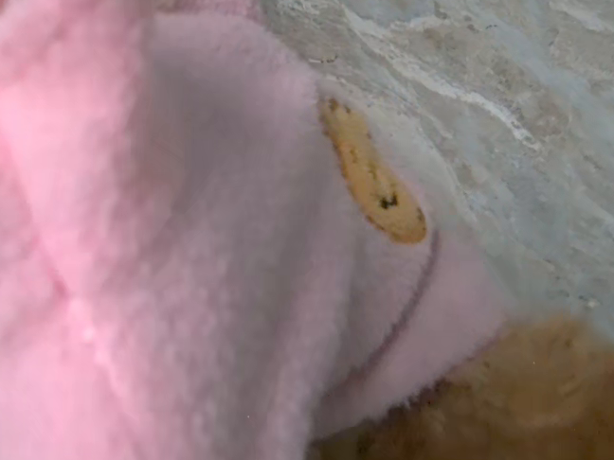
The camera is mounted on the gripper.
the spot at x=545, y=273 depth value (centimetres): 26.0
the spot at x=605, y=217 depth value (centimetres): 28.3
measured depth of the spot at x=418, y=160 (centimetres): 25.5
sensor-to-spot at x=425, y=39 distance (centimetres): 28.1
